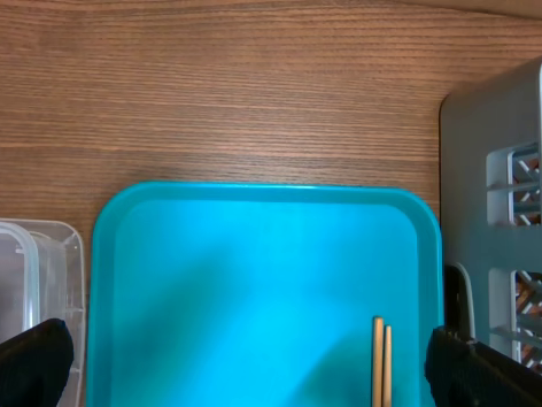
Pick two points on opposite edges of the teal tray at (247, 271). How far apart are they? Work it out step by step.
True size: about 29.8 cm
Opposite edges: (91, 298), (441, 298)
Size in the image = 441 - 91 = 350 px
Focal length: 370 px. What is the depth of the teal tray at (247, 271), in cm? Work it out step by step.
Distance from the camera = focal length * true size / size in the image = 370 * 29.8 / 350 = 31.5 cm
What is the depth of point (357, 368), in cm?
32.9
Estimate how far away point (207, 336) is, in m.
0.31
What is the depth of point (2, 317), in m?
0.28
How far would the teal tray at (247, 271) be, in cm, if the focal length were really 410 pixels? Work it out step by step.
Distance from the camera = focal length * true size / size in the image = 410 * 29.8 / 350 = 34.9 cm
